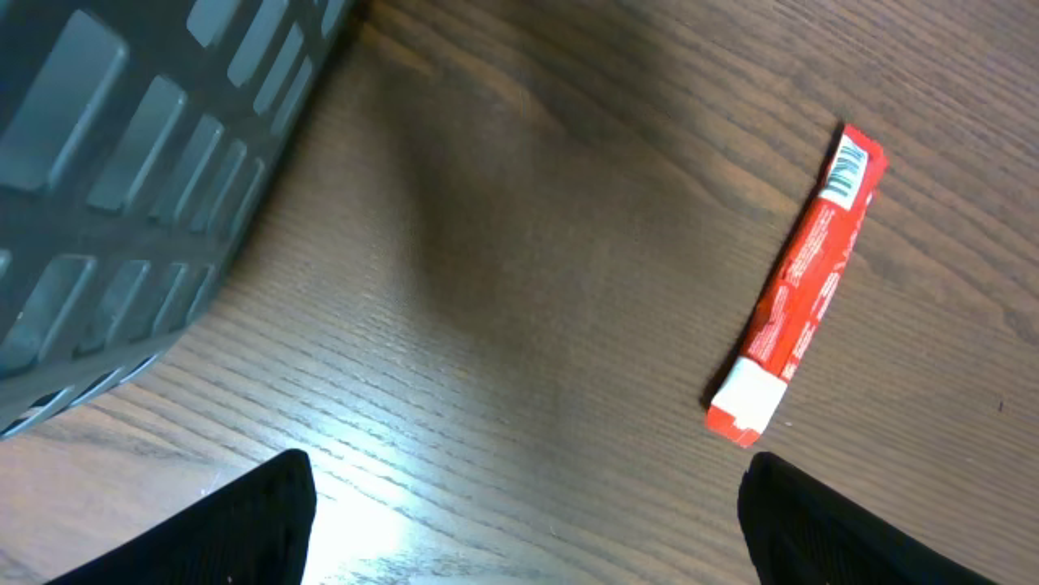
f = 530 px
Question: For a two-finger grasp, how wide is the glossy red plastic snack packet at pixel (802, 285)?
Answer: 2.9 cm.

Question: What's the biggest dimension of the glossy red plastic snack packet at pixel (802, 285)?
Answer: 15.5 cm.

